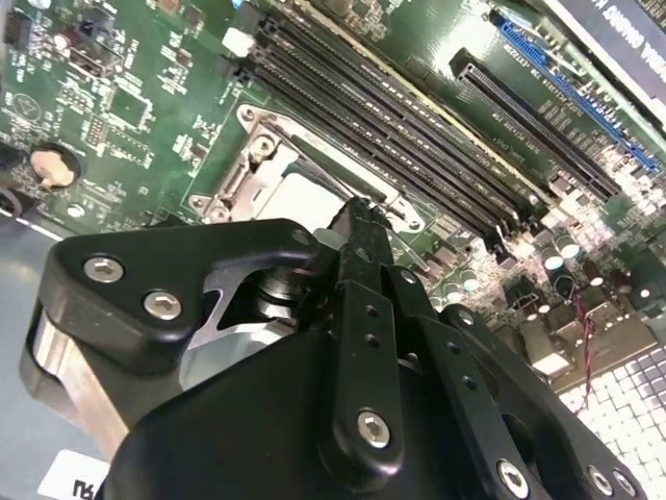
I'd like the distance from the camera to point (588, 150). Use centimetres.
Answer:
About 17.3 centimetres from the camera.
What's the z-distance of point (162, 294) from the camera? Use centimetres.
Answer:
Point (162, 294) sits about 7.2 centimetres away.
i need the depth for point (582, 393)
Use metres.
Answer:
I'd estimate 0.210 metres.
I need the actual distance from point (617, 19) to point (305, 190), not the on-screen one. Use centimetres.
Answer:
About 12.8 centimetres apart.
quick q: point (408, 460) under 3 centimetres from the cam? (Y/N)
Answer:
N.
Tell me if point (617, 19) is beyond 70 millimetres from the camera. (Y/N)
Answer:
Y.
